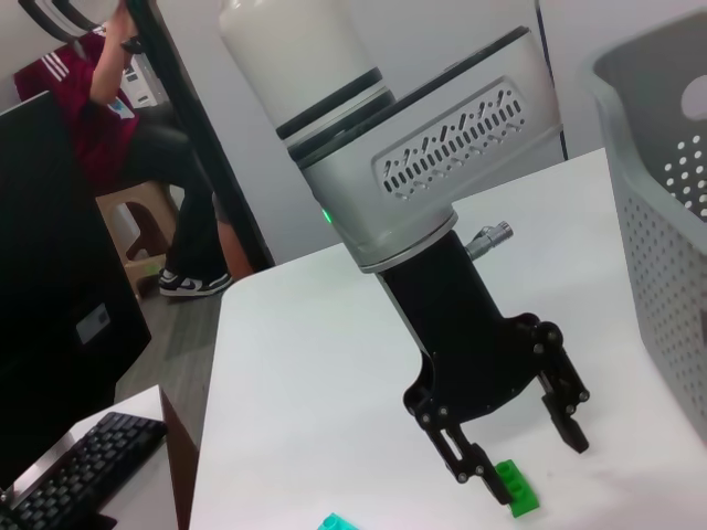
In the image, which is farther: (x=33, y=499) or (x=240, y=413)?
(x=33, y=499)

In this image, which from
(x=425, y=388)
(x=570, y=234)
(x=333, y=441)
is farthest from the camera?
(x=570, y=234)

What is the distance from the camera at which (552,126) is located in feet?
0.859

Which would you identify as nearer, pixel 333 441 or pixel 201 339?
pixel 333 441

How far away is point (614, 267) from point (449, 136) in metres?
0.321

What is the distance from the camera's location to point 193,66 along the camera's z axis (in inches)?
28.25

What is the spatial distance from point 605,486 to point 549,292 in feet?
0.621

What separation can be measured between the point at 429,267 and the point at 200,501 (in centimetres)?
27.5

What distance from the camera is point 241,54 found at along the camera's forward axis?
254mm

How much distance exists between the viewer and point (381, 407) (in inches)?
18.85

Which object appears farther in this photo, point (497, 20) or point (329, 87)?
point (497, 20)

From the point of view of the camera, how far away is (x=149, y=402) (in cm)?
95.2

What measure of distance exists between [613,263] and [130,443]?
0.628m

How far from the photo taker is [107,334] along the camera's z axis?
842 mm

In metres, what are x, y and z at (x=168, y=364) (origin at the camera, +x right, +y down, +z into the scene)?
(-0.575, 0.288, 2.019)

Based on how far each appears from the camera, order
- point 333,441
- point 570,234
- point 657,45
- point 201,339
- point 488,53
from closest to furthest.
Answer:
point 488,53 → point 657,45 → point 333,441 → point 570,234 → point 201,339

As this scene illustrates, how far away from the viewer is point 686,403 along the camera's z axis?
1.218 feet

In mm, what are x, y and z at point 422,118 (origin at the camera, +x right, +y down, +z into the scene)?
(23, -56, 250)

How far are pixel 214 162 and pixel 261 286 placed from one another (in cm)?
45.4

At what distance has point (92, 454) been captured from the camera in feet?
2.815

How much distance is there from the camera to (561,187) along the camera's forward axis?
0.665 meters

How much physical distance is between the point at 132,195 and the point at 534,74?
224.4 cm

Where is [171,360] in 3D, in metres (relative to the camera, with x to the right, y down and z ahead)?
(-0.569, 0.276, 2.032)
